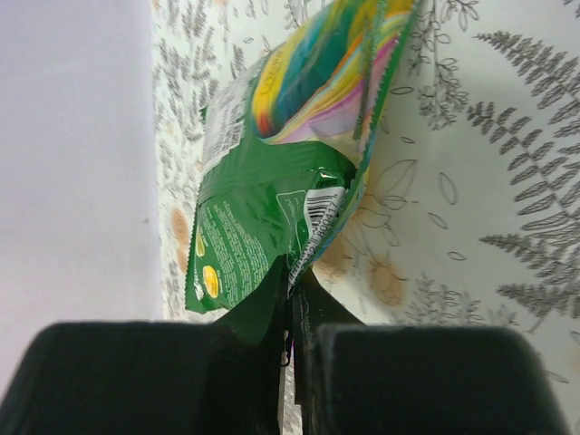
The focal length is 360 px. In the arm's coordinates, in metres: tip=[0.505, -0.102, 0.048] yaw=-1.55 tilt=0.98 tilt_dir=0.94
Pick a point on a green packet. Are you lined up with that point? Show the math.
Green packet: pixel (258, 213)
Going straight down, the gripper lands at: (355, 241)
Offset right in the image ≈ -0.015 m
Offset up in the image ≈ 0.020 m
Image right, in the arm's axes = (cos(yaw), sin(yaw)) = (cos(-1.55), sin(-1.55)) = (0.021, -1.000)
Image up, in the arm's axes = (-sin(yaw), cos(yaw)) = (1.000, 0.021)
Move = offset right × image right + offset up × image up = -0.015 × (0.021, -1.000) + 0.020 × (1.000, 0.021) = (0.020, 0.015) m
New position = tip + move = (0.505, -0.102) + (0.020, 0.015) = (0.525, -0.087) m
Length of the move = √(0.020² + 0.015²) = 0.025 m
Lined up (within 0.02 m)? 0.025 ≥ 0.02, so no
